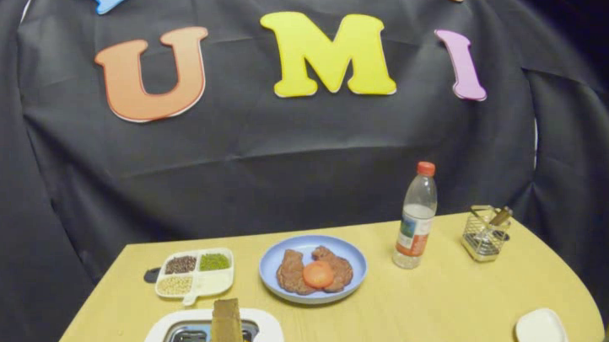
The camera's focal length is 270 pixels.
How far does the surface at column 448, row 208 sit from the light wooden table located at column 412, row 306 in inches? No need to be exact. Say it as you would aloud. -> twenty-five inches
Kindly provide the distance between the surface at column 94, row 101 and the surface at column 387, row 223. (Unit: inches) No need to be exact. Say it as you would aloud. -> thirty-six inches
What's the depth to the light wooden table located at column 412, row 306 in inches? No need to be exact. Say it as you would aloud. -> fifteen inches
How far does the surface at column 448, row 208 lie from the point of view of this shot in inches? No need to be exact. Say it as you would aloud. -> thirty-six inches
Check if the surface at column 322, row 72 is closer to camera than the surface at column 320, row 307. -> no
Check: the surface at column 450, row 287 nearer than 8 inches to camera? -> no
